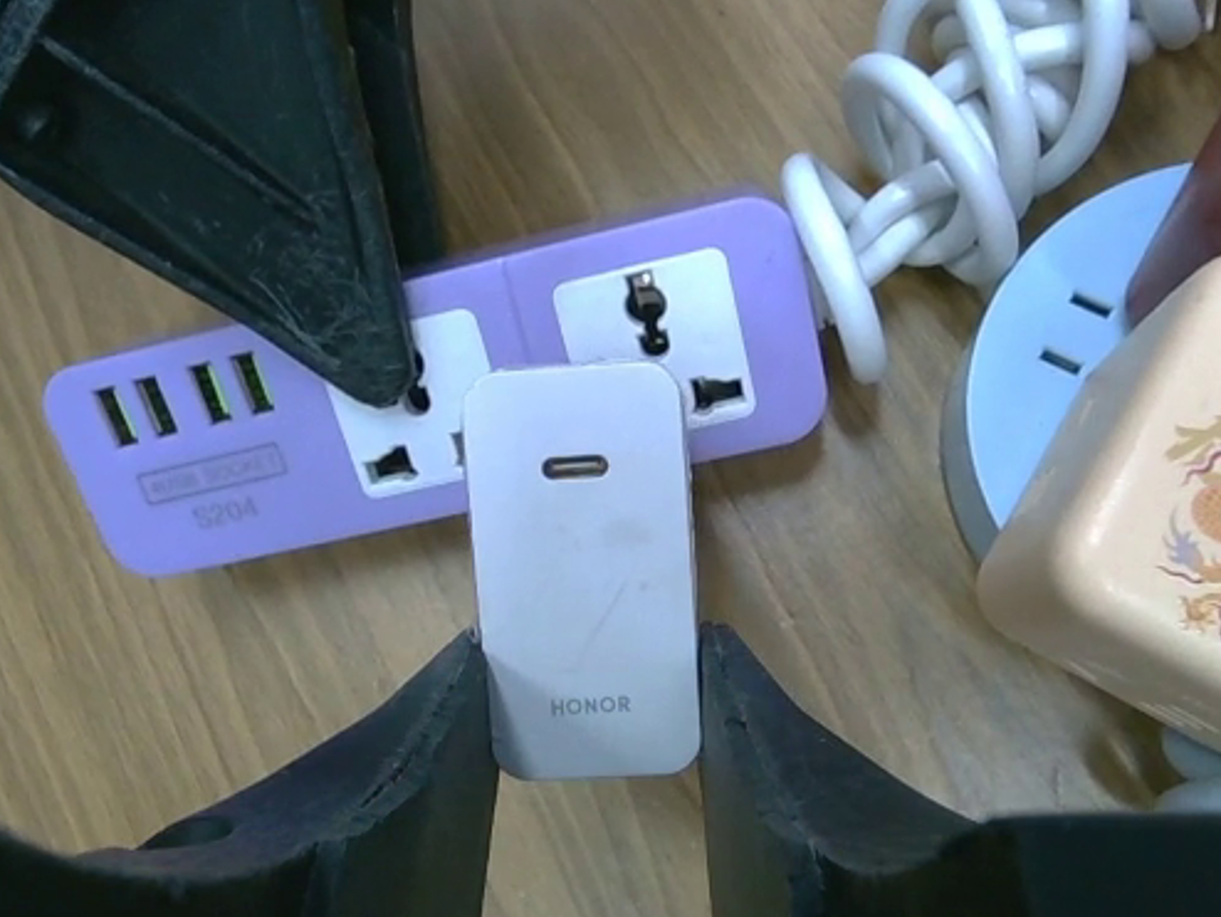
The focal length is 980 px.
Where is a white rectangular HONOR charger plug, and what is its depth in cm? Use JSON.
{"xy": [577, 465], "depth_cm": 13.0}
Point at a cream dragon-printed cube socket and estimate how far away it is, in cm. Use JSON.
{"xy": [1209, 545], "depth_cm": 11.8}
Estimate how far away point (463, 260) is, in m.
0.193
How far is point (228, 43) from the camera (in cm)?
15.8
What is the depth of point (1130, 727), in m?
0.201
